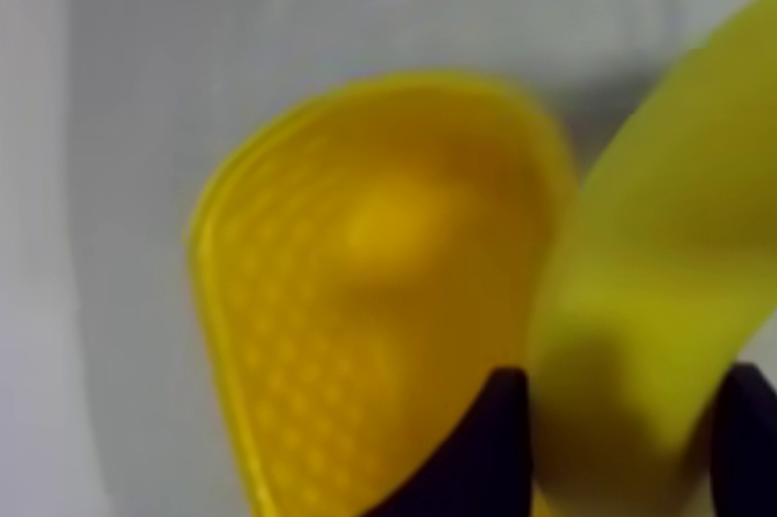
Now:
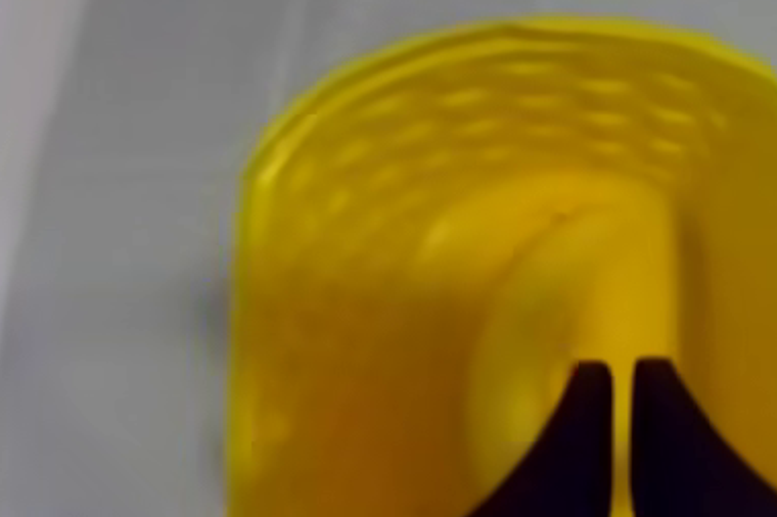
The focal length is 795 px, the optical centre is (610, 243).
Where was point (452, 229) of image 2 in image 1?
[366, 216]
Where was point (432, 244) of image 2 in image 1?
[355, 232]
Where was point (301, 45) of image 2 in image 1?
[226, 78]
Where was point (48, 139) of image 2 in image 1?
[61, 201]
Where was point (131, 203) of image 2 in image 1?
[138, 239]
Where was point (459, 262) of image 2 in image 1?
[377, 241]
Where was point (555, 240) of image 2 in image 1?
[442, 209]
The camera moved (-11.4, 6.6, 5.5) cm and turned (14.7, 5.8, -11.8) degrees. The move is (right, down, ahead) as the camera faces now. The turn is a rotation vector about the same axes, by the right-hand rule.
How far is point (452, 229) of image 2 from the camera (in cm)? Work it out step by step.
Match in image 1: (366, 216)
Lens distortion: too large to triangulate
Depth by eye ~ 35.6 cm
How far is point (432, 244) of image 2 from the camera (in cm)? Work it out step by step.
Match in image 1: (355, 232)
Lens distortion: too large to triangulate
Depth by eye ~ 35.5 cm
